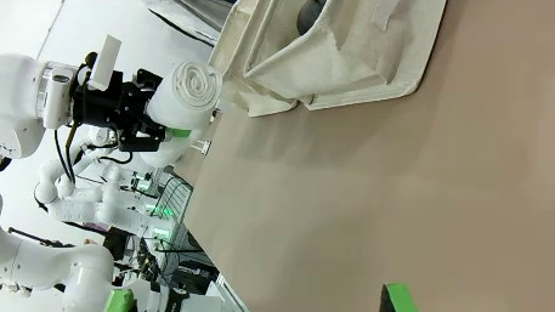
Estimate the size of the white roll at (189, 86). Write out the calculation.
Physical span: about 9.5 cm
Edge pixels: (171, 126), (201, 64)
Apparent span = sqrt((201 - 171)^2 + (126 - 64)^2) = 69 px
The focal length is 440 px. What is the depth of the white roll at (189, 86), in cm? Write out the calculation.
Depth = focal length * physical span / apparent span = 440 * 9.5 / 69 = 60.6 cm
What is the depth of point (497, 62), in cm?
33.5
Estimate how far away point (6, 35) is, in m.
3.909
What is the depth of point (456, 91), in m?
0.375
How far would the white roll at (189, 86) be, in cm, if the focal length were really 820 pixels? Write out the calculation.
Depth = focal length * physical span / apparent span = 820 * 9.5 / 69 = 112.9 cm
